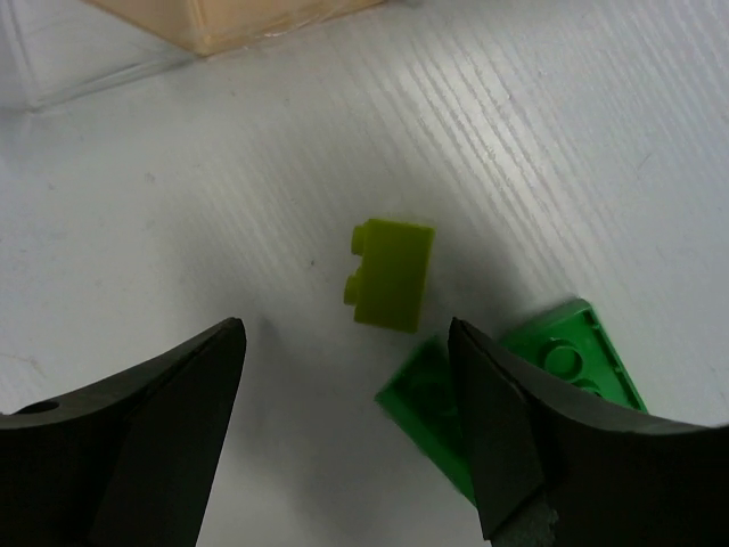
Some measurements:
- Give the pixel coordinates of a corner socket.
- I don't see the corner socket anywhere in the frame.
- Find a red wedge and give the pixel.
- This photo doesn't show any red wedge.
- Is a yellow-green lego visible?
- yes
